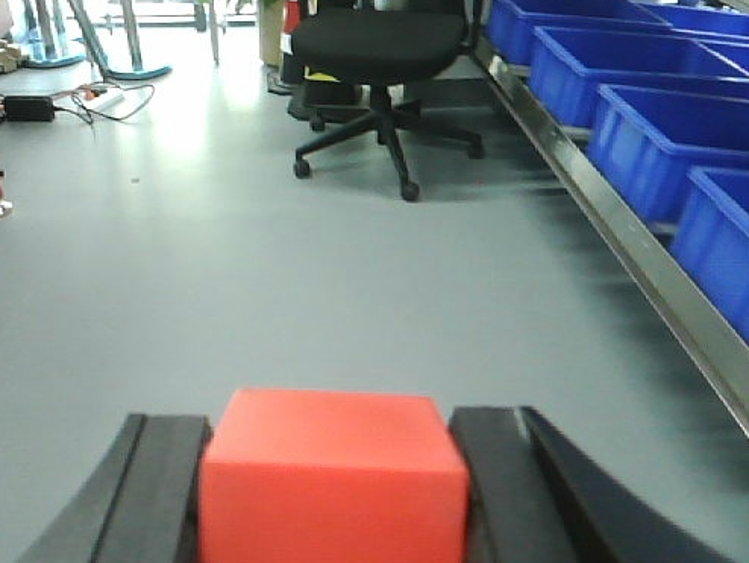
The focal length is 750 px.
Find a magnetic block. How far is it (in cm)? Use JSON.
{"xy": [332, 492], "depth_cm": 9.0}
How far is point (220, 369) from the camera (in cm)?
163.8
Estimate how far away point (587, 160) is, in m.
1.671
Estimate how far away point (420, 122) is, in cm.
247.2
